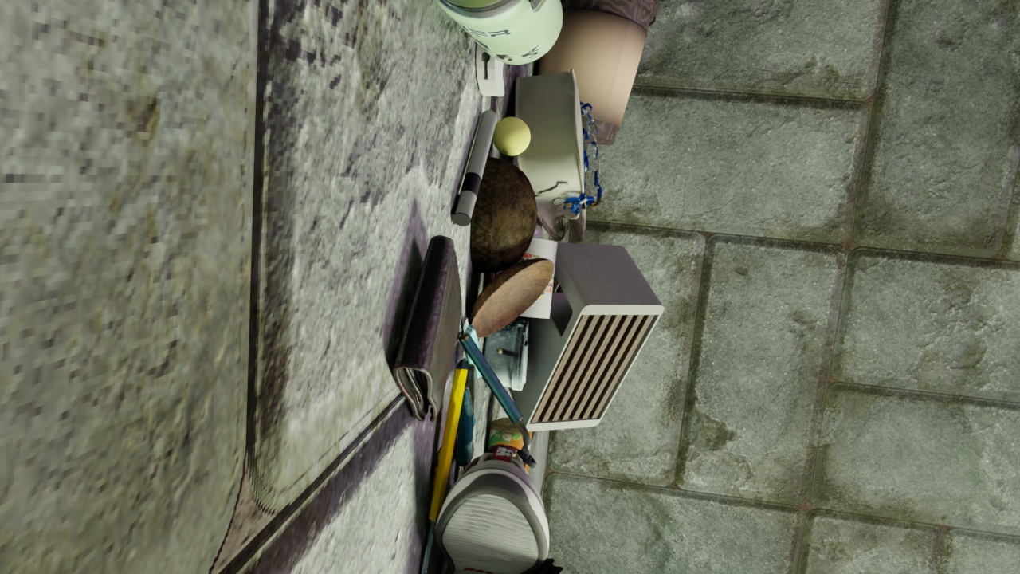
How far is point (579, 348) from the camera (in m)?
0.902
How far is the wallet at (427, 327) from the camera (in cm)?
52.8
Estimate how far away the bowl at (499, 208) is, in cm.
75.9
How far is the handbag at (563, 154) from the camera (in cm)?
92.1
